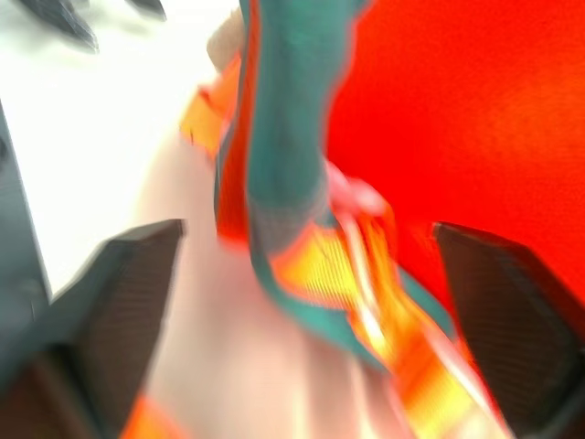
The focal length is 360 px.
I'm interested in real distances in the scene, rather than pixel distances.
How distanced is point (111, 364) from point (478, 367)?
79mm

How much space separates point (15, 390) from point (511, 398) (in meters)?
0.085

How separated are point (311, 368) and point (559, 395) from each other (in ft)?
0.380

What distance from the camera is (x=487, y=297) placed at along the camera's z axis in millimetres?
77

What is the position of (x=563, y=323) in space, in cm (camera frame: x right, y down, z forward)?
(4.6, 1.7, 5.9)

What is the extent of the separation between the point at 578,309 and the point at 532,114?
0.084 meters

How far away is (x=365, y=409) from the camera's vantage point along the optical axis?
0.152 metres

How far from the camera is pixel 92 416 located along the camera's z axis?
0.063m

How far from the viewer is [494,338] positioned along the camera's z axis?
74 millimetres

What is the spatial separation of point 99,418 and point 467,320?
0.267 ft

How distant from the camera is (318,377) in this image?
160mm

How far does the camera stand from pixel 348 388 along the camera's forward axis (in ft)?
0.515

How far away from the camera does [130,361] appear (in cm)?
7.1

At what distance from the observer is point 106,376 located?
63mm

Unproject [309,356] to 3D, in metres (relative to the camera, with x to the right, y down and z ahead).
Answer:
(0.010, 0.063, 0.166)

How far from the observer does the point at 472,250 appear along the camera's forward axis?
85mm

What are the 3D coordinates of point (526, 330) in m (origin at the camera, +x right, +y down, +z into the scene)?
(0.043, 0.020, 0.065)
